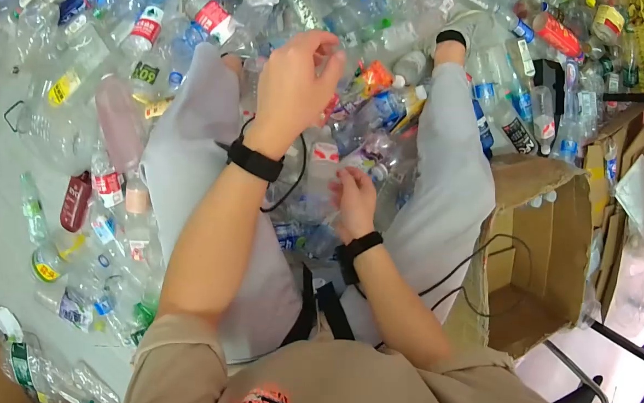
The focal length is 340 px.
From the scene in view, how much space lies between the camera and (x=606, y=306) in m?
1.085

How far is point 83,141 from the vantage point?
72.4 centimetres

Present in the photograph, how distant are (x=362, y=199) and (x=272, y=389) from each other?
324 millimetres

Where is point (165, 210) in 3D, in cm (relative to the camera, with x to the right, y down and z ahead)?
(-18.4, 1.6, 37.0)

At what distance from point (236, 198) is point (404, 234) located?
33.2cm

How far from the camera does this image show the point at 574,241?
0.742 meters

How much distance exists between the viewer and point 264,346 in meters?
0.454

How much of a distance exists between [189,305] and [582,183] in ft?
2.923

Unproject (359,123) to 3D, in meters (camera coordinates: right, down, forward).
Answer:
(0.088, -0.184, 0.777)

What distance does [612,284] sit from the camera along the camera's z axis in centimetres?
102.6

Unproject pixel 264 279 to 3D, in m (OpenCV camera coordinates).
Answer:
(-0.078, 0.110, 0.455)

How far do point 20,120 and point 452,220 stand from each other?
3.695 feet

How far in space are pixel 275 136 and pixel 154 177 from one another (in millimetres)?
154

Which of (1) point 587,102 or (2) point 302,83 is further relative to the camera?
(1) point 587,102

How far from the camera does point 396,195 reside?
0.903m

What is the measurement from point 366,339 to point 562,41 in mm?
1054

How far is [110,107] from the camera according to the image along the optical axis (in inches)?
28.06

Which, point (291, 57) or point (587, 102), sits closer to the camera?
point (291, 57)

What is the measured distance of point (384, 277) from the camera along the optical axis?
0.485m

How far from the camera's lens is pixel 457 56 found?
2.476 feet
